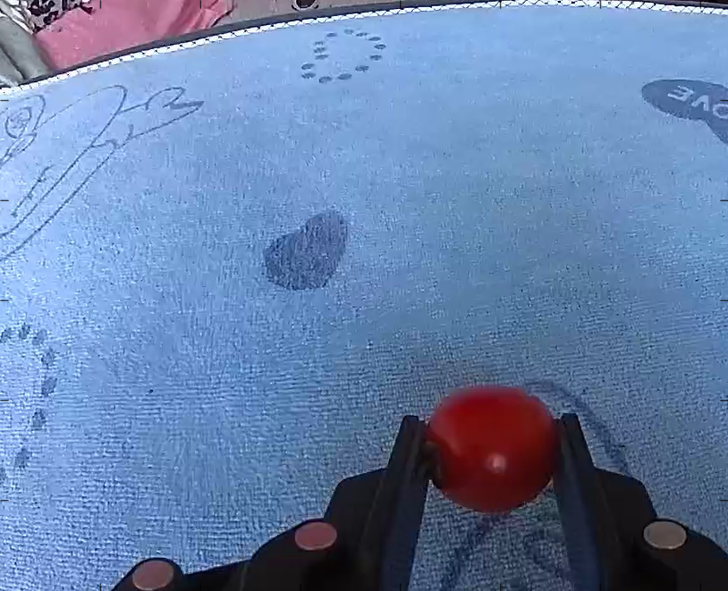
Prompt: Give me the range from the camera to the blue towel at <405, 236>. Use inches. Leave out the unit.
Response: 7.9

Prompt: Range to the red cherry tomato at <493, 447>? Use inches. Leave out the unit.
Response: 4.1

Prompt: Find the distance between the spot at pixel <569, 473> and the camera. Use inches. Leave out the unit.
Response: 3.7

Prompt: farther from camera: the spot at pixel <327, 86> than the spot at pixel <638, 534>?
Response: Yes.

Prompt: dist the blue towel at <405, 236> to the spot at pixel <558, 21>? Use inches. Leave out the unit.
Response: 9.2

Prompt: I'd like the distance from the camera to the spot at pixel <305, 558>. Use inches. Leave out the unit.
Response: 3.0

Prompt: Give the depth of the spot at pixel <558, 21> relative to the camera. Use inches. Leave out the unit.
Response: 12.7

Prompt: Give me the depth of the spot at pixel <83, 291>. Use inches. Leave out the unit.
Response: 7.9

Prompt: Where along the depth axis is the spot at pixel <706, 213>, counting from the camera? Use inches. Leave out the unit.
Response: 7.5

